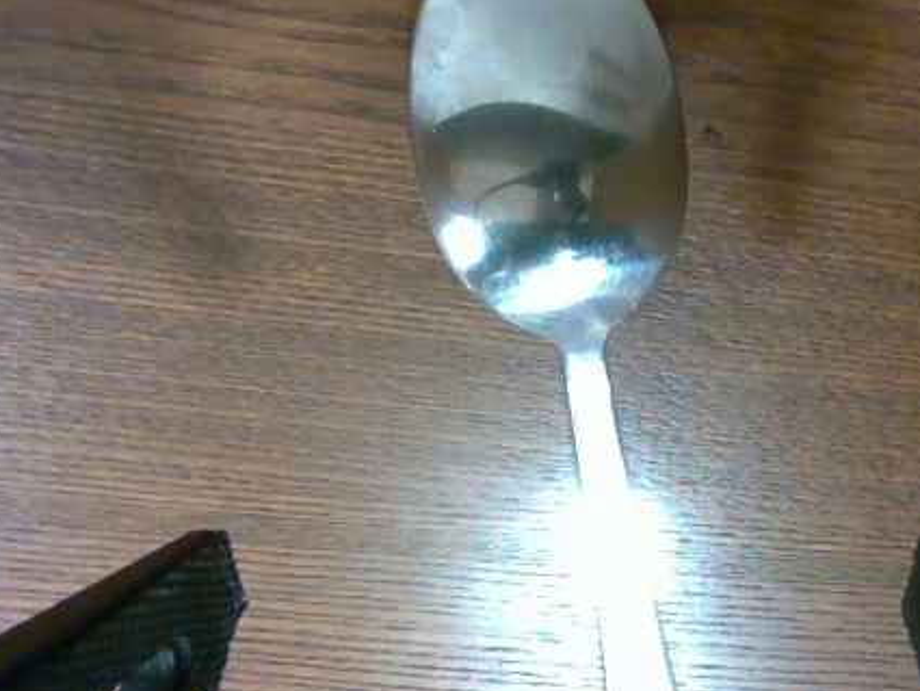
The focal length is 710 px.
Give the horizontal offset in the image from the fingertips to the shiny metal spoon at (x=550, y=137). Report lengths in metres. left: 0.002
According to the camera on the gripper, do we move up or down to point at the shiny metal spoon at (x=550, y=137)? up
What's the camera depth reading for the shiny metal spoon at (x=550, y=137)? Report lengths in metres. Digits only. 0.103
